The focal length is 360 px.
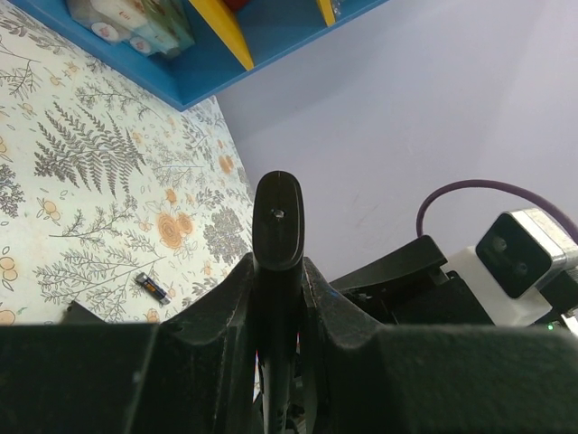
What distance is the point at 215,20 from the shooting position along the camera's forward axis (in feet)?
1.41

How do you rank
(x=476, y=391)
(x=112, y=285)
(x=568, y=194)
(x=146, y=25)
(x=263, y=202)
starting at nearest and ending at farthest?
(x=476, y=391) → (x=263, y=202) → (x=112, y=285) → (x=146, y=25) → (x=568, y=194)

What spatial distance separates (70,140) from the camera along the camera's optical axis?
323mm

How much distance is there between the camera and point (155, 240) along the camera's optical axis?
384 mm

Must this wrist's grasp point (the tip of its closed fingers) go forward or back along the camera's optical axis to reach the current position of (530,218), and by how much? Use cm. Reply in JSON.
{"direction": "forward", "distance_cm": 5.1}

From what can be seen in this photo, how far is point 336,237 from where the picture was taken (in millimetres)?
788

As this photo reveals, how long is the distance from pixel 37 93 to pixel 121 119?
0.11m

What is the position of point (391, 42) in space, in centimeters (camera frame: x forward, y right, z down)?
(73.7, 23.0, -37.1)

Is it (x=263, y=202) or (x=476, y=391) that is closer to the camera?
(x=476, y=391)

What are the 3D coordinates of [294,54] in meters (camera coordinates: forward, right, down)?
(0.789, 0.029, -0.370)

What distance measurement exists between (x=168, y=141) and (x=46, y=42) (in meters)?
0.18

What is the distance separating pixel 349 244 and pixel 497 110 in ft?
1.30

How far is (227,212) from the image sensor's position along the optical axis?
0.59 meters

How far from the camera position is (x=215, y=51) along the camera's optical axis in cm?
55.3

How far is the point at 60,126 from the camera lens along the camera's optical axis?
0.32m

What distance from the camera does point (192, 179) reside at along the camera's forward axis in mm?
525

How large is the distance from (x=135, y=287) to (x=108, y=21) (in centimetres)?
29.7

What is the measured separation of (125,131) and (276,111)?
1.494 feet

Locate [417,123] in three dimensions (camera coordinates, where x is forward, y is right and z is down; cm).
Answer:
(73.2, 28.2, -20.1)

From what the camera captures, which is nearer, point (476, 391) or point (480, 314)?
point (476, 391)

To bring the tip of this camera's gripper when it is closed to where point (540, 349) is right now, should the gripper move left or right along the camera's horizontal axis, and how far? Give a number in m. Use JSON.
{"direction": "right", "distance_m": 0.026}

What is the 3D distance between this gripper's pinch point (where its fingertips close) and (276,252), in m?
0.06

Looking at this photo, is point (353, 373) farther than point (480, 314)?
No

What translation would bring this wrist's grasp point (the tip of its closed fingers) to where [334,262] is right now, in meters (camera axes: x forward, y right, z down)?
(0.642, 0.119, 0.076)

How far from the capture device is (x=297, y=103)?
31.25 inches

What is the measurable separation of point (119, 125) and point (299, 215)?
1.242 feet

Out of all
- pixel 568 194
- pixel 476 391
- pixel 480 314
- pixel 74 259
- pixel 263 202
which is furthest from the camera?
pixel 568 194
